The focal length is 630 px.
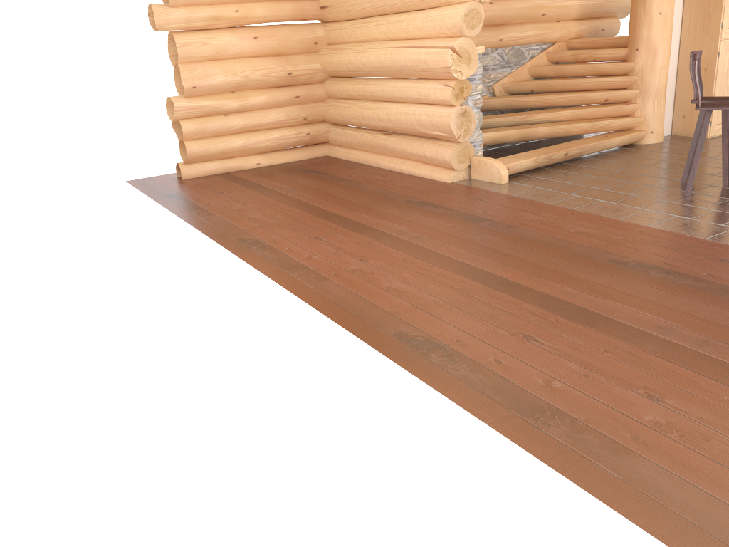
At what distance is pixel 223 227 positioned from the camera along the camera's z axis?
6403 millimetres

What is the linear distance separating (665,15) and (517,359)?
23.4 ft

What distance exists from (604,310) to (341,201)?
12.3 feet

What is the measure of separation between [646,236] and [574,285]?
4.20 feet

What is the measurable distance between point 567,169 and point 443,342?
4.90m

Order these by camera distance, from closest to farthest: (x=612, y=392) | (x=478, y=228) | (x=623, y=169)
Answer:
1. (x=612, y=392)
2. (x=478, y=228)
3. (x=623, y=169)

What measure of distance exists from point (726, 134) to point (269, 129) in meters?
6.02

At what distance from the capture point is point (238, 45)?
29.1 feet

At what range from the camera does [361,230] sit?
594 centimetres

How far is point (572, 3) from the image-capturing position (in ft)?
30.7

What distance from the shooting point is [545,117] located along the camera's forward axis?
8.61m

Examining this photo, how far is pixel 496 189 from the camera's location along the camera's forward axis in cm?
706

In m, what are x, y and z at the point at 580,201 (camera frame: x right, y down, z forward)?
(2.16, -0.72, 6.32)

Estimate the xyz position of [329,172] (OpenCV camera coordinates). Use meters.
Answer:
(-0.48, -1.40, 8.73)

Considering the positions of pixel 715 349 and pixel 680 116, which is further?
pixel 680 116

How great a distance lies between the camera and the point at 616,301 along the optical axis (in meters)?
4.02

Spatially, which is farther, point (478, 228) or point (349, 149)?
point (349, 149)

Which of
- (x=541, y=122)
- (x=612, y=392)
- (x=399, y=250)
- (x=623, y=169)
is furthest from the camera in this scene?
(x=541, y=122)

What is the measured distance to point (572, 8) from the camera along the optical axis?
938 cm

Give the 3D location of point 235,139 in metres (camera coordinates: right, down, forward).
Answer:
(-1.88, -1.95, 9.19)

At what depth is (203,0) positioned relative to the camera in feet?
27.7

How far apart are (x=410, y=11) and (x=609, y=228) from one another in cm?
401

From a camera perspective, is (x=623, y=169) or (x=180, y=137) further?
(x=180, y=137)
